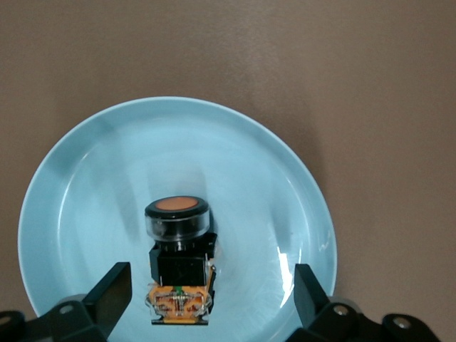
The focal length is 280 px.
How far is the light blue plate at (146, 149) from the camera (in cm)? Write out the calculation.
Physical size ≈ 17.7 cm
Opposite edges: (20, 219), (330, 219)
Size in pixels = 330 − 20 = 310 px
Depth = focal length × physical size / size in pixels = 280 × 17.7 / 310 = 16.0 cm
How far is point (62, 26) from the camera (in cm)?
16.3
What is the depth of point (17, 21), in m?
0.16
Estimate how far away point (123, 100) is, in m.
0.17
